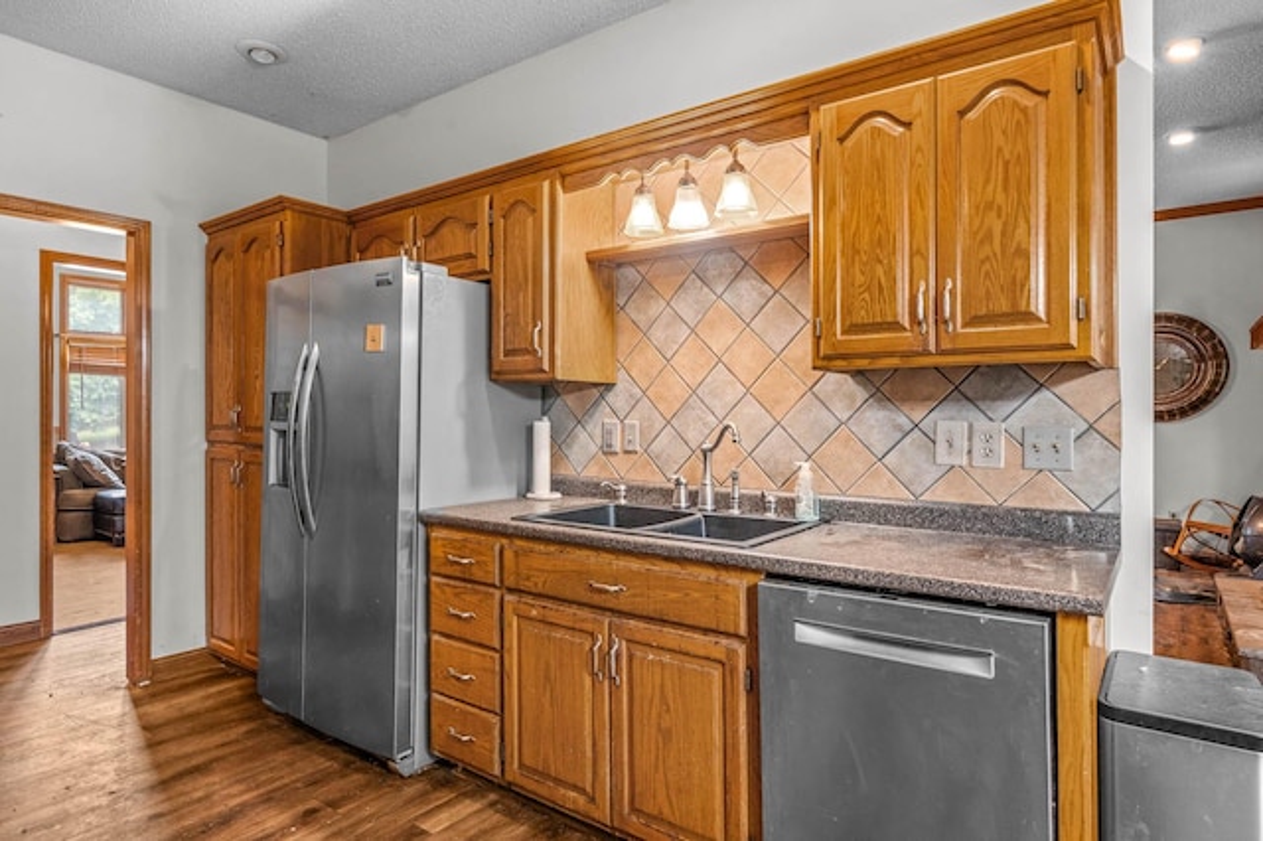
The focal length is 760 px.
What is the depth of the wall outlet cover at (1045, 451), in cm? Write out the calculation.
Opposite edges: (1022, 448), (1073, 448)
Actual size: about 13.4 cm
Size in pixels = 1073 - 1022 = 51 px
Distance = focal length * actual size / size in pixels = 760 * 13.4 / 51 = 199.7 cm
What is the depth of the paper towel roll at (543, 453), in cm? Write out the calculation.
Opposite edges: (533, 421), (544, 500)
Actual size: about 30.7 cm
Size in pixels = sqrt((544 - 533)^2 + (500 - 421)^2) = 80 px
Distance = focal length * actual size / size in pixels = 760 * 30.7 / 80 = 291.6 cm
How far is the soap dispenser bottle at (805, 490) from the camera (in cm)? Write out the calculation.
Opposite edges: (807, 460), (807, 521)
Actual size: about 18.6 cm
Size in pixels = 521 - 460 = 61 px
Distance = focal length * actual size / size in pixels = 760 * 18.6 / 61 = 231.7 cm
